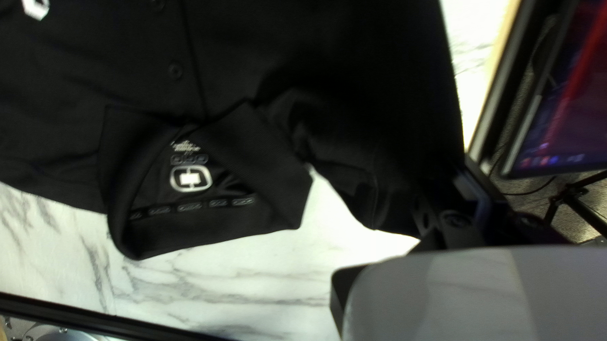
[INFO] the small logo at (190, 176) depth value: 30.0 cm.
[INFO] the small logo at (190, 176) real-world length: 3.8 cm.
